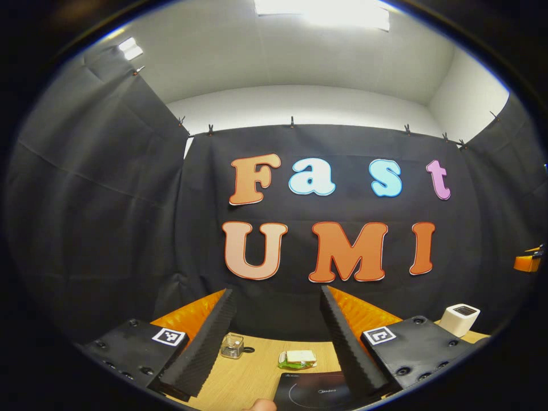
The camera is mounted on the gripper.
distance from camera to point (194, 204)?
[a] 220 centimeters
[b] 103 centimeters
b
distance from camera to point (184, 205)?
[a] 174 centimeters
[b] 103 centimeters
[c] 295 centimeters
b
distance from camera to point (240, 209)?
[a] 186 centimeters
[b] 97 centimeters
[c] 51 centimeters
b
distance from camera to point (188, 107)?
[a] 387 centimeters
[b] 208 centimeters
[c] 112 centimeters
b
